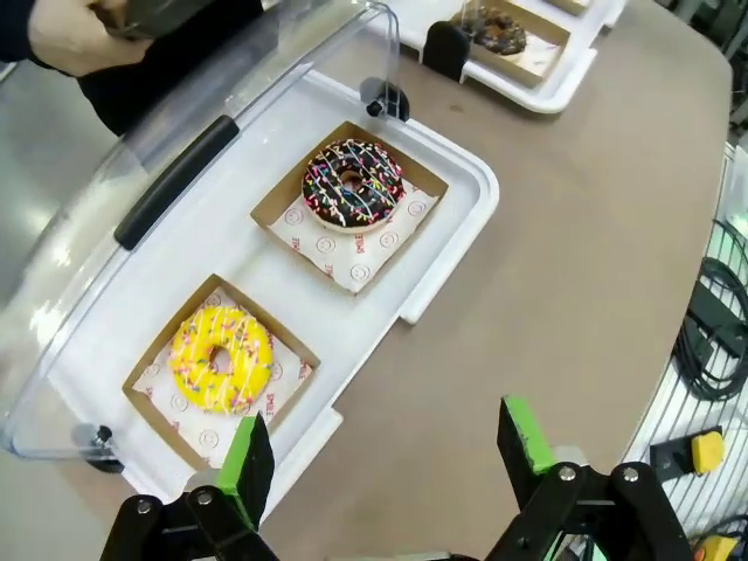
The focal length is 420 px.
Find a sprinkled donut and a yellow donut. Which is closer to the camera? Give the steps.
Sprinkled donut: pixel (354, 189), depth ≈ 37.6 cm
Yellow donut: pixel (216, 326), depth ≈ 34.1 cm
Comparison: 34.1 < 37.6
Answer: yellow donut
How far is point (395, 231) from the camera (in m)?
0.39
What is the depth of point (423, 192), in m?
0.40
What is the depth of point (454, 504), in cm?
34.0
